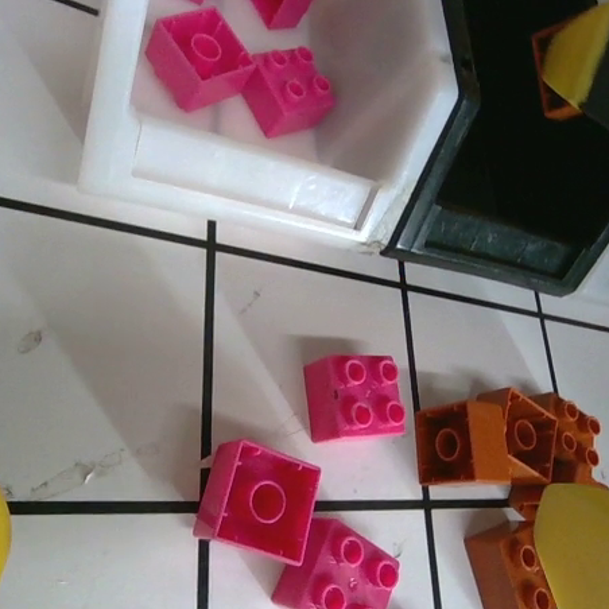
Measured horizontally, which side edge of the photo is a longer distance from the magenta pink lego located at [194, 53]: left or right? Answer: right
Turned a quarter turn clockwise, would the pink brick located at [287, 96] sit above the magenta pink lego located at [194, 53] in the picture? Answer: no
